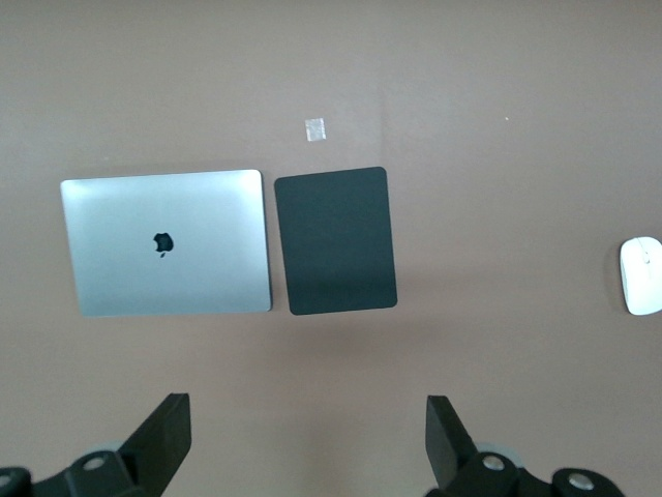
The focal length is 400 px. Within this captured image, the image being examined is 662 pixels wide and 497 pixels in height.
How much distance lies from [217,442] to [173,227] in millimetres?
357

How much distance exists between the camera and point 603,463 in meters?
0.618

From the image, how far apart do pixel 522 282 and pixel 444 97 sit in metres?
0.286

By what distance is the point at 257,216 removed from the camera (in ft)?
1.906

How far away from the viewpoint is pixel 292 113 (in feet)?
1.854

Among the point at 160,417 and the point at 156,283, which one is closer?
the point at 160,417

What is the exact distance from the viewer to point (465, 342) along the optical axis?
23.68 inches

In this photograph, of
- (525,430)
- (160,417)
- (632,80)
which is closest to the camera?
(160,417)

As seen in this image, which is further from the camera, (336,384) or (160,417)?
(336,384)

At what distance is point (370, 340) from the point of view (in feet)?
2.000

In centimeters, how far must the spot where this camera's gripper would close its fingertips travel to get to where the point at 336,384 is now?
48.2

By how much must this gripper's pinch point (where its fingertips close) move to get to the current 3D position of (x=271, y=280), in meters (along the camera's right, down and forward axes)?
(-0.084, -0.022, 0.439)

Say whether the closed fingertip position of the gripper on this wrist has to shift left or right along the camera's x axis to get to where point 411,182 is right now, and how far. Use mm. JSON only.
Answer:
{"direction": "right", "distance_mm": 120}

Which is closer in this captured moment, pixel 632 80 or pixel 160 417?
pixel 160 417

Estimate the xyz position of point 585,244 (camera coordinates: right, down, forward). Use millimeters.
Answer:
(360, -12, 569)

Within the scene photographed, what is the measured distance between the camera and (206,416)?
64.6cm

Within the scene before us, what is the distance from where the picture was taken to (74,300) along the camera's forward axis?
0.629 m

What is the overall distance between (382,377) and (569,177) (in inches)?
15.59

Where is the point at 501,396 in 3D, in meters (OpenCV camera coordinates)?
(0.256, 0.219, 0.611)

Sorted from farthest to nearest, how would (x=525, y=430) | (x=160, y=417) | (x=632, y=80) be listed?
1. (x=525, y=430)
2. (x=632, y=80)
3. (x=160, y=417)

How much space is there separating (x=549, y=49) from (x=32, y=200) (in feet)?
2.551

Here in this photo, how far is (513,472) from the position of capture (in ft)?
0.331

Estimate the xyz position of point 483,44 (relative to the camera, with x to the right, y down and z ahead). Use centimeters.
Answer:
(20.1, -28.1, 53.6)

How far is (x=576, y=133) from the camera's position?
546 mm

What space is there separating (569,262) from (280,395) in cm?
47.7

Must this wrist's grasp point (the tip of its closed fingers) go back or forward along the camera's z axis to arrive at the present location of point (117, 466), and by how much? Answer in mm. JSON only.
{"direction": "back", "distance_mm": 62}

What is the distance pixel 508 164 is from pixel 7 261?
77.3 cm
